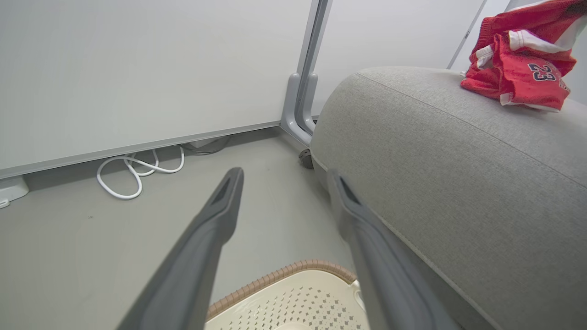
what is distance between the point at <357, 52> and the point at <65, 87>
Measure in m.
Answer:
0.809m
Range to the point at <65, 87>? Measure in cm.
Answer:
38.1cm
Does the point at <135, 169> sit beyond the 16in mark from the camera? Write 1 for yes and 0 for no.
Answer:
1
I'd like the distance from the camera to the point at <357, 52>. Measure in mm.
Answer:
803mm
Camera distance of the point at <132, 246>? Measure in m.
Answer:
0.412m
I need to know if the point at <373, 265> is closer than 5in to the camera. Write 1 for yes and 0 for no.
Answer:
1
